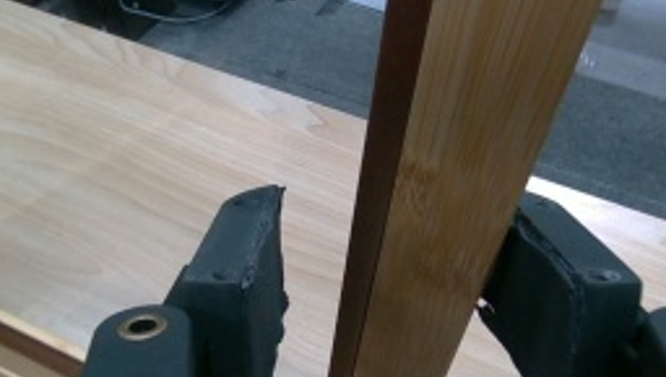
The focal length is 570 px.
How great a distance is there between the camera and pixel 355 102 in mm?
1411

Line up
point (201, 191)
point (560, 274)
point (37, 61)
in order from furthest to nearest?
1. point (37, 61)
2. point (201, 191)
3. point (560, 274)

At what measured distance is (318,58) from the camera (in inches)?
60.01

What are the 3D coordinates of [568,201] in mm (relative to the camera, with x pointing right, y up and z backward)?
(154, -9, -367)

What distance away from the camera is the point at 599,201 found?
368 millimetres

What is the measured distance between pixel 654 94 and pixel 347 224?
1.43 metres

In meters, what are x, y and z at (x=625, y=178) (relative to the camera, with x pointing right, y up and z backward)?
(0.667, 0.024, -1.275)

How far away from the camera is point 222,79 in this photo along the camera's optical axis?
1.445 feet

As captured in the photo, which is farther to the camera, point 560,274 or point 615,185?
point 615,185

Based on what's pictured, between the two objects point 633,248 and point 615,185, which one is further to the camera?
point 615,185

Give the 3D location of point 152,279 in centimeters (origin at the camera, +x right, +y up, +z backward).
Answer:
(-10.3, -5.2, -32.2)

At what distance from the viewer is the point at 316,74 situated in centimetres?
148.1

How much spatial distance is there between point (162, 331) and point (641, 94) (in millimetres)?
1647

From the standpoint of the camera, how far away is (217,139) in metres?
0.40

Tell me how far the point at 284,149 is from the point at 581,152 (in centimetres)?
112.0

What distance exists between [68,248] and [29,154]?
0.09 metres

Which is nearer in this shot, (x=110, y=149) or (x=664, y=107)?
(x=110, y=149)

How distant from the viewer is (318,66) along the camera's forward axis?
1502mm

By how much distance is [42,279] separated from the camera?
0.32m

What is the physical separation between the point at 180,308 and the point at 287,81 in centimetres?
141.3

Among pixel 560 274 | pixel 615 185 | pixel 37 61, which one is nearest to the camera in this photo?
pixel 560 274

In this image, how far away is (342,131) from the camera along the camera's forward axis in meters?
0.41

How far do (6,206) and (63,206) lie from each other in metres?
0.04
